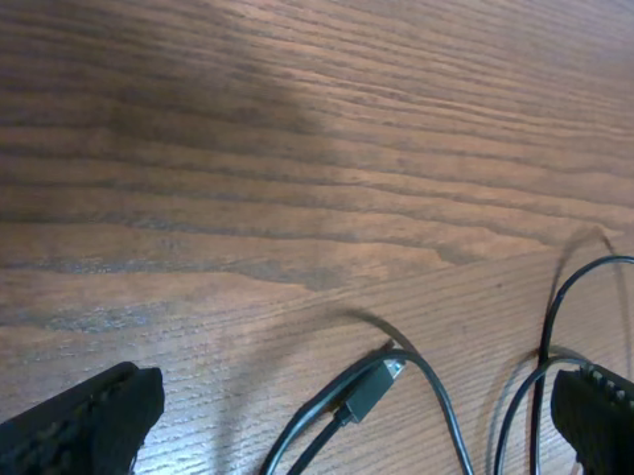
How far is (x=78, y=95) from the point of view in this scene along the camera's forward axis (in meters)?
0.153

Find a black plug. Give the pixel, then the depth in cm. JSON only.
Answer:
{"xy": [377, 384], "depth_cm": 19.5}

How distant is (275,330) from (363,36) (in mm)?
148

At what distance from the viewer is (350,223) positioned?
0.202 m

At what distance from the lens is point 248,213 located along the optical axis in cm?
17.9

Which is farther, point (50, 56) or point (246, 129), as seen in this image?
point (246, 129)

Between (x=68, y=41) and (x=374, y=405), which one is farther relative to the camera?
(x=374, y=405)

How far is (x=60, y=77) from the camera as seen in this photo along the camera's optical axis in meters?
0.150

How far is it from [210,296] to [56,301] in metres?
0.049

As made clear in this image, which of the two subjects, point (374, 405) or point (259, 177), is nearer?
point (259, 177)

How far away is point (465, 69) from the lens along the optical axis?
0.808 ft

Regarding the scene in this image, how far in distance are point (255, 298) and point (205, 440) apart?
2.19 inches

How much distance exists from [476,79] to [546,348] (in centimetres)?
17.7

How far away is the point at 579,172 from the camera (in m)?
0.300

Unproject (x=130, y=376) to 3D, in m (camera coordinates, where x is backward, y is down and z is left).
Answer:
(-0.090, 0.028, 0.037)

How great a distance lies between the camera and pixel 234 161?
0.580ft

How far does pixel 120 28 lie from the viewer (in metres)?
0.160

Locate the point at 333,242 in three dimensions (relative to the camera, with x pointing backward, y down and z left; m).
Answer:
(-0.197, 0.002, -0.008)
